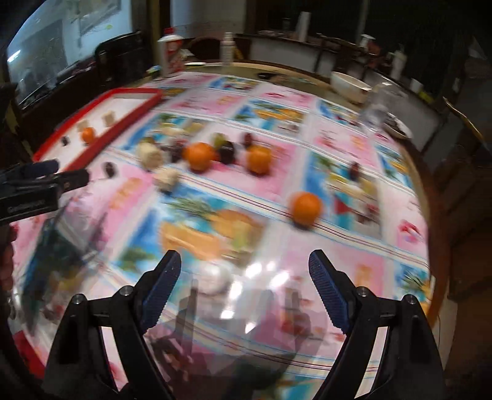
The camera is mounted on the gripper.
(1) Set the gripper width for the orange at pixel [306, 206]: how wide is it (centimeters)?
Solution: 3.2cm.
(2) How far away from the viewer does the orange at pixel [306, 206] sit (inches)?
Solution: 7.0in.
